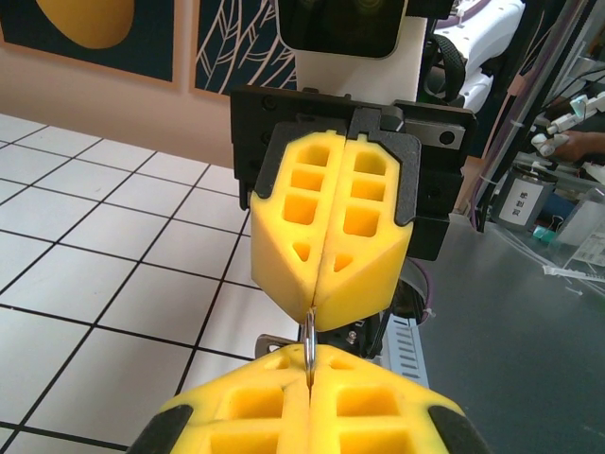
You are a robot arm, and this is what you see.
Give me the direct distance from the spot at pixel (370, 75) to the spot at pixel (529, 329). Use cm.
Around 47.8 cm, point to point.
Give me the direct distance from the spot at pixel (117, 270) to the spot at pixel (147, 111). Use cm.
Around 40.3 cm, point to point.
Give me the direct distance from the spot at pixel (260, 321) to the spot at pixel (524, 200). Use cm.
Around 55.9 cm, point to point.
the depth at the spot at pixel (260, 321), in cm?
Depth: 40.8 cm.
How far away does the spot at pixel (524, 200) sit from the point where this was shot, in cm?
Approximately 68.9 cm.
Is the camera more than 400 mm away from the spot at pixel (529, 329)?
Yes.
